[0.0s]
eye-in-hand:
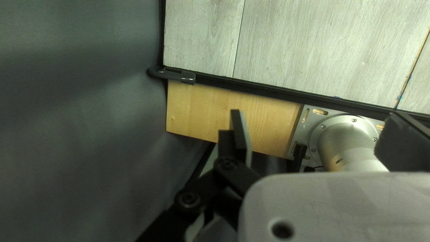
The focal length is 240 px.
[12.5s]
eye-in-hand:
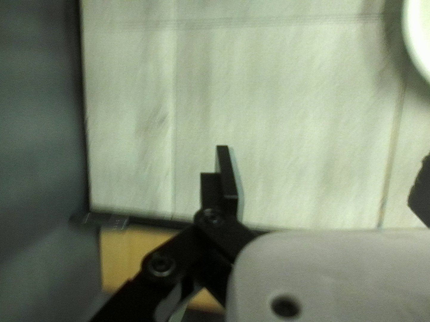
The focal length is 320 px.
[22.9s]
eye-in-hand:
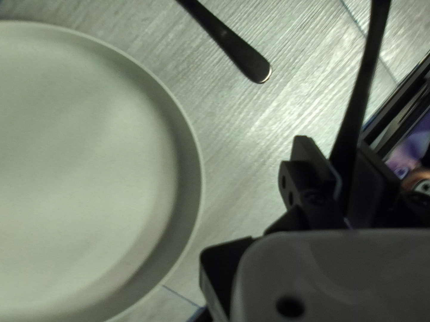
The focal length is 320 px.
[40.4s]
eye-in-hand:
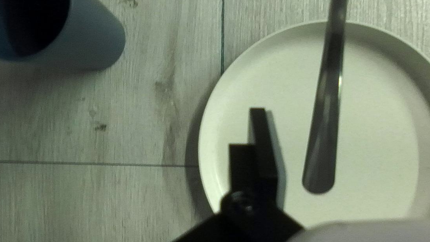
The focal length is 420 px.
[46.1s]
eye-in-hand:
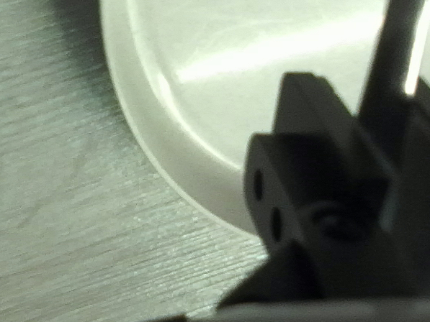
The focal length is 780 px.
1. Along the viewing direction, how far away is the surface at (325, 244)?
About 0.117 metres
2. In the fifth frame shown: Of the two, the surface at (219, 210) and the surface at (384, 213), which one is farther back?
The surface at (219, 210)
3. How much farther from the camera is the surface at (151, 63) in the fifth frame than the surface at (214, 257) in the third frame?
0.172 metres
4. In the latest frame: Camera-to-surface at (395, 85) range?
About 0.155 metres
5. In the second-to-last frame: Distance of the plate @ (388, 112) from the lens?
About 0.414 metres
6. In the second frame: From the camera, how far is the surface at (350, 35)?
About 0.428 metres
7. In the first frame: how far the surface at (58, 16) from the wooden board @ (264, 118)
About 0.393 metres
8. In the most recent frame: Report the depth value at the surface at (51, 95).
About 0.271 metres
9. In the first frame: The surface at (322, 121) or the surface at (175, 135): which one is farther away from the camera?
The surface at (175, 135)
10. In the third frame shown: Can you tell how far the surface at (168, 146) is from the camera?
About 0.271 metres
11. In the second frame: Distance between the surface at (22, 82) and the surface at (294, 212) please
About 0.437 metres
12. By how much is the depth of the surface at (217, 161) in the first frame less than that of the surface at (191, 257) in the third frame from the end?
0.208 metres
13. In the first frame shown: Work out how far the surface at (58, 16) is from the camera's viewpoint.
About 0.302 metres
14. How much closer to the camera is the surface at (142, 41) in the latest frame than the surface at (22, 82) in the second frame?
0.166 metres
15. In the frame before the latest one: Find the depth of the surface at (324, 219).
About 0.421 metres
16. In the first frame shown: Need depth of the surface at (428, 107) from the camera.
About 0.434 metres
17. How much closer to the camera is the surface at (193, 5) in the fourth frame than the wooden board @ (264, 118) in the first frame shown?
0.070 metres
